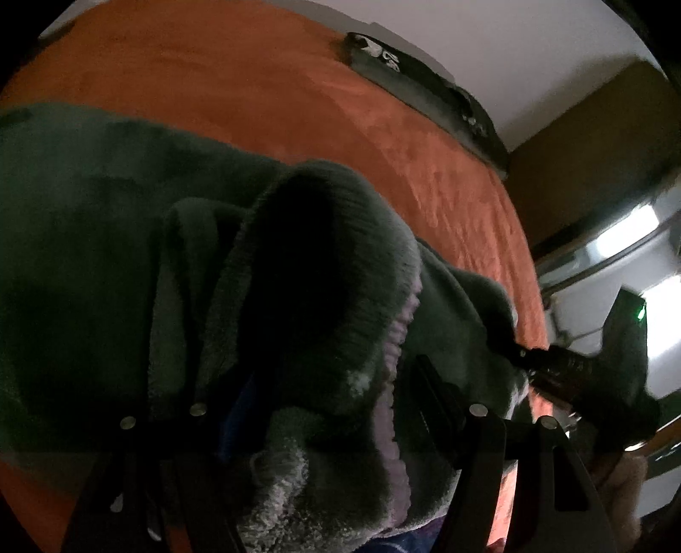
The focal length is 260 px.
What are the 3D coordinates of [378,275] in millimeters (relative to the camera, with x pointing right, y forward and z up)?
(14, 89, 4)

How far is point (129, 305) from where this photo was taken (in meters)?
0.10

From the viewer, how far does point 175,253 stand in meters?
0.10

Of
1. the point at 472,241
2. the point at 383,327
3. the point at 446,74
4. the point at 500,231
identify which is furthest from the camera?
the point at 446,74

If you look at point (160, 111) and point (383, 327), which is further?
point (160, 111)

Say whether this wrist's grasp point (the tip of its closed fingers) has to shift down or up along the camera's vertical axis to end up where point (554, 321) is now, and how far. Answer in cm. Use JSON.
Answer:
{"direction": "down", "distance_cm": 31.1}

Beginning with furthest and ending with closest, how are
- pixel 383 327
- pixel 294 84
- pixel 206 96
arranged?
pixel 294 84, pixel 206 96, pixel 383 327

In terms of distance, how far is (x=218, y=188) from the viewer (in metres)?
0.13

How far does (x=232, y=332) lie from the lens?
95 mm

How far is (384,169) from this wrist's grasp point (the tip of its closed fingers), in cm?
23.4

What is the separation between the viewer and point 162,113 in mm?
155

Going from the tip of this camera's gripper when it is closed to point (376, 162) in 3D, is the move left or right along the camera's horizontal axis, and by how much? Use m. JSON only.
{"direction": "right", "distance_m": 0.045}

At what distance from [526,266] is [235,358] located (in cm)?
61.7

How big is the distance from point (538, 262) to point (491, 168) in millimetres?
699

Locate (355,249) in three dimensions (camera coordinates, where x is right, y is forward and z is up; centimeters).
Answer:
(0.6, 8.9, 1.3)

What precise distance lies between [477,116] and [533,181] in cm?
77.5

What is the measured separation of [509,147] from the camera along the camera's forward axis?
1.10 meters

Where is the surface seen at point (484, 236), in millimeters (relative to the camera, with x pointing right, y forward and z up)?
(244, 382, 86)

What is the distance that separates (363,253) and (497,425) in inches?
2.99

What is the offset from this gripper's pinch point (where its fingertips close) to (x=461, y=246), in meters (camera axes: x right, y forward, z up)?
(0.165, 0.190, 0.090)

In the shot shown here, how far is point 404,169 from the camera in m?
0.30

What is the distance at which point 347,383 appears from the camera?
81mm

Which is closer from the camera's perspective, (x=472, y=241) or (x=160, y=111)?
(x=160, y=111)

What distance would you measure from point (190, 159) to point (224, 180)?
30mm

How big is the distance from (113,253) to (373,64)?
0.58 m

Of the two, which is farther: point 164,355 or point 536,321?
point 536,321

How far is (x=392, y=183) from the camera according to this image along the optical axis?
10.81 inches
